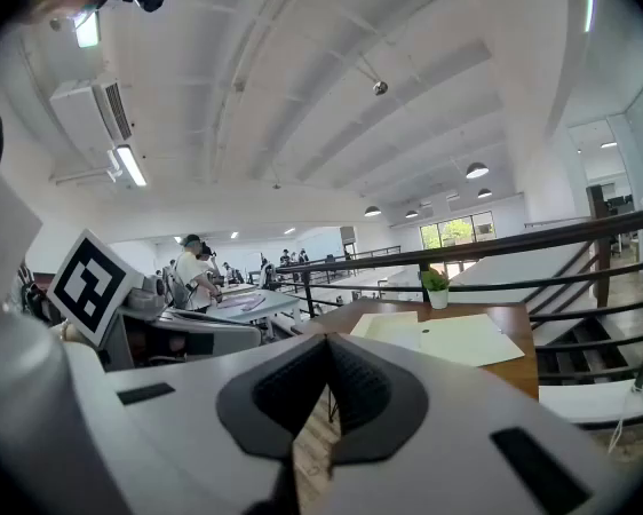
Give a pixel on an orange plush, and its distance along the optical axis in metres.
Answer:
This image doesn't seem to have an orange plush in it.
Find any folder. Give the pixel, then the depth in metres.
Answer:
(460, 335), 0.46 metres
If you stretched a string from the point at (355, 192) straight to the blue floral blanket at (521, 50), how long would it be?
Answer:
There isn't a blue floral blanket in this view.
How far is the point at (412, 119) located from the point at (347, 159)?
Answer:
About 1.79 metres apart.
